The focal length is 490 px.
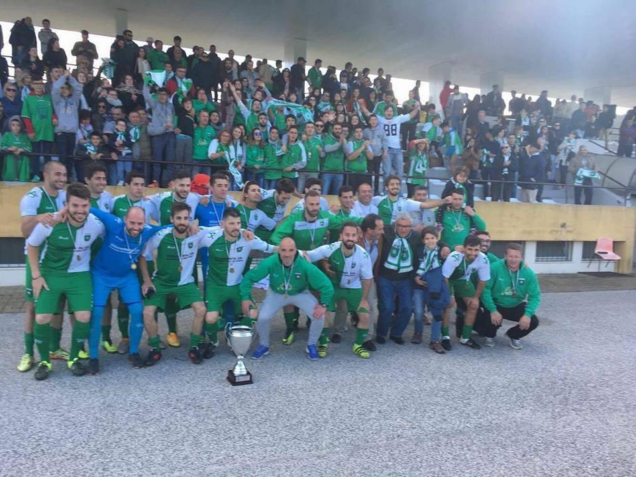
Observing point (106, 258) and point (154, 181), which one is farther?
point (154, 181)

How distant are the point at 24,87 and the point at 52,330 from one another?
20.7 feet

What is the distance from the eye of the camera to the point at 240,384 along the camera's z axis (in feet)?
15.9

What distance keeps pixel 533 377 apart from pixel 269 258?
3.21 meters

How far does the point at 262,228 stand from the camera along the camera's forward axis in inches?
279

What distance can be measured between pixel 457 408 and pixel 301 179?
6.92 m

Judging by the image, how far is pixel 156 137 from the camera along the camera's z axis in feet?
31.5

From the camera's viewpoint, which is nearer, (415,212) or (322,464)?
(322,464)

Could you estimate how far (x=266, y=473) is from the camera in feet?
10.9

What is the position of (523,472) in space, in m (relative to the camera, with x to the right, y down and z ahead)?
(1.44, 1.64, 3.46)

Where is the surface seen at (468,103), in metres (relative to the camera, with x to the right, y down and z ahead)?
(4.90, -4.40, 16.05)

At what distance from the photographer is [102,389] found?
4.66 metres

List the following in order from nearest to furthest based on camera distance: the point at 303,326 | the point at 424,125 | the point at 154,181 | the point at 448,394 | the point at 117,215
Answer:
the point at 448,394 < the point at 117,215 < the point at 303,326 < the point at 154,181 < the point at 424,125

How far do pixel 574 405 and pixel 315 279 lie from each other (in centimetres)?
288

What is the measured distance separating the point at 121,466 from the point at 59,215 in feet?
8.36

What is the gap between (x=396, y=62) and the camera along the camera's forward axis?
1953 cm

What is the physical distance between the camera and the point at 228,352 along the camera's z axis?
19.4 feet

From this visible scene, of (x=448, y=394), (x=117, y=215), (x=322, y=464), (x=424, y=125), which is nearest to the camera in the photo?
(x=322, y=464)

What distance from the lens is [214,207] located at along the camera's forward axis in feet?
21.5

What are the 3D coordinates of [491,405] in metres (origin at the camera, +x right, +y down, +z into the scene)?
(1.61, 1.55, 4.58)

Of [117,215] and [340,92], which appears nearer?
[117,215]

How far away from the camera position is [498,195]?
1295 cm

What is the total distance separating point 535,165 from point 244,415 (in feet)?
39.1
